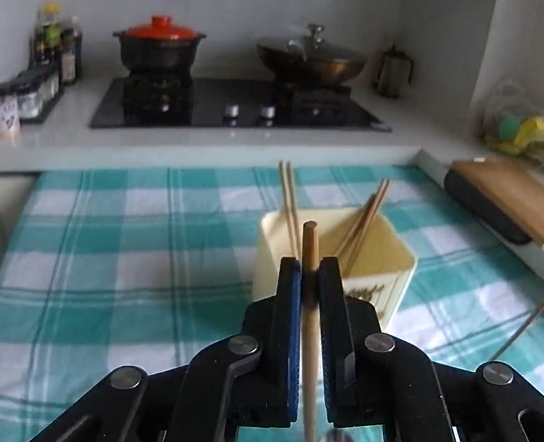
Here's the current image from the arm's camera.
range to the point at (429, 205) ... 0.77 m
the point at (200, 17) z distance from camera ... 1.10 m
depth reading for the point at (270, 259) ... 0.40 m
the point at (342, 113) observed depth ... 1.02 m
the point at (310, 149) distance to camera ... 0.82 m
